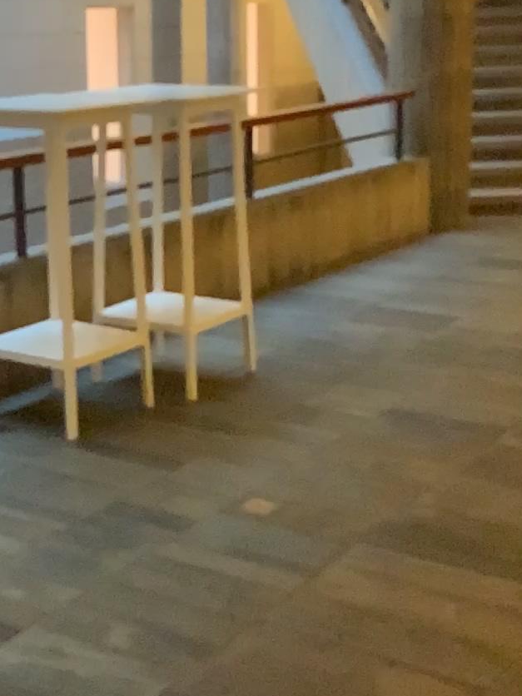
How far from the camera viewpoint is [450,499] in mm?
4105

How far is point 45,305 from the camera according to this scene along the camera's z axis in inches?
186

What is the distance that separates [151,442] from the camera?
14.9 ft

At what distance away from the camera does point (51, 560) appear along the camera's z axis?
11.9ft

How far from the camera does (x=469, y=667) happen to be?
312 centimetres

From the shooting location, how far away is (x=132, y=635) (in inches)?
127

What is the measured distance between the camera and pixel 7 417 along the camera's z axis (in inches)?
188
